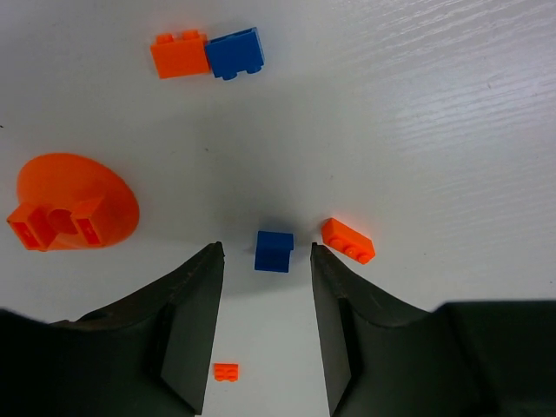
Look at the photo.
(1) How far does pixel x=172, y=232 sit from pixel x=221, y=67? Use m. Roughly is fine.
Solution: 0.08 m
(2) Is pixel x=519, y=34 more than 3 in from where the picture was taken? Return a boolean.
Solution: True
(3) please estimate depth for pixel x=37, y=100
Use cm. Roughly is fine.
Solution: 12 cm
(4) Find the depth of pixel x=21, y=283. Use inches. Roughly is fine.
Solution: 7 in
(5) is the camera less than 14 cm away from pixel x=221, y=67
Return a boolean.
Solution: True
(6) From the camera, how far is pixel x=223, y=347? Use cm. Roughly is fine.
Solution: 21 cm
